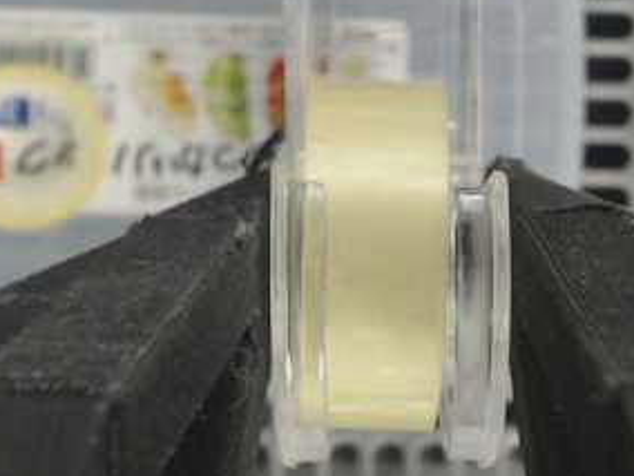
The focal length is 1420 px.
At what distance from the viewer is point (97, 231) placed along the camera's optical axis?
38.1cm

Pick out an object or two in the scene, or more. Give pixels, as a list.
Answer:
- tape dispenser (382, 284)

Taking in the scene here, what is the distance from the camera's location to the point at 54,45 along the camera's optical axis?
14.85 inches

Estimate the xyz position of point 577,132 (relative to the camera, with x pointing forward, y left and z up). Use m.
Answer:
(0.384, -0.071, 0.028)

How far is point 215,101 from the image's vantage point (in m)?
0.380

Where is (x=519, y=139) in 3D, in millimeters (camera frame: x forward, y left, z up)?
(384, -55, 27)

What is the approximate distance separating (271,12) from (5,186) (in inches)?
3.27

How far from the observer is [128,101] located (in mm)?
379

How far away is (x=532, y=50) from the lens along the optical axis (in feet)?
1.250

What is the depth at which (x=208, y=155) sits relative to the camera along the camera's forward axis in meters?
0.382

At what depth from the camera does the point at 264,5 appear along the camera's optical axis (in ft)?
1.239

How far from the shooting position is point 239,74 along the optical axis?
1.245 ft
